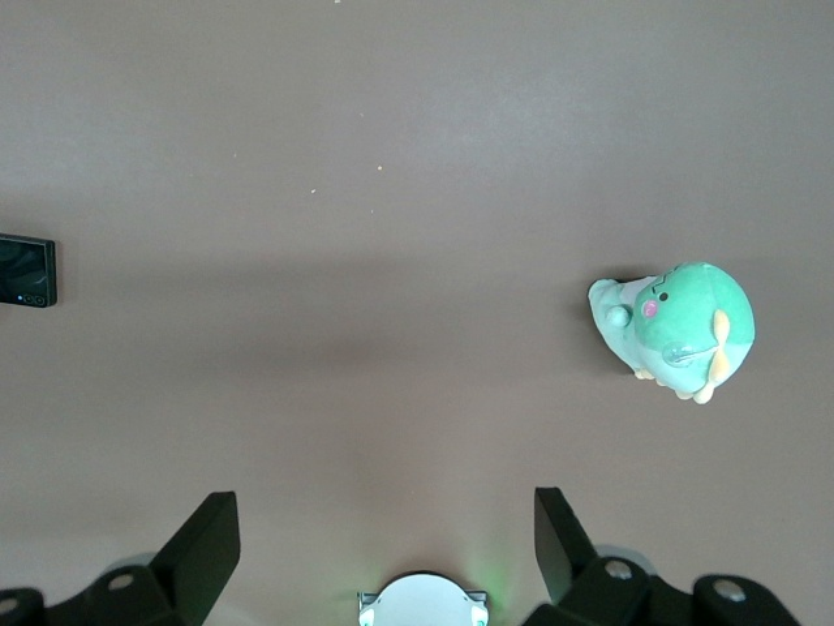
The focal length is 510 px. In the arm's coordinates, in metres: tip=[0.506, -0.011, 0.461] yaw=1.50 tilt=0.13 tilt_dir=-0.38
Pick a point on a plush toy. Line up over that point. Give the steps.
Plush toy: at (682, 326)
Going straight down, the gripper lands at: (422, 273)
Error right in the image ≈ 0.236 m
Error up in the image ≈ -0.022 m
Image right, in the arm's axes = (cos(yaw), sin(yaw)) = (cos(1.50), sin(1.50)) = (0.071, 0.997)
Image up, in the arm's axes = (-sin(yaw), cos(yaw)) = (-0.997, 0.071)
Move = error right * image right + error up * image up = 0.236 * (0.071, 0.997) + (-0.022) * (-0.997, 0.071) = (0.039, 0.234) m
New position = tip + move = (0.506, -0.011) + (0.039, 0.234) = (0.545, 0.223) m
Length of the move = sqrt(0.039^2 + 0.234^2) = 0.237 m
Already lined up (within 0.02 m)? 0.237 >= 0.02, so no
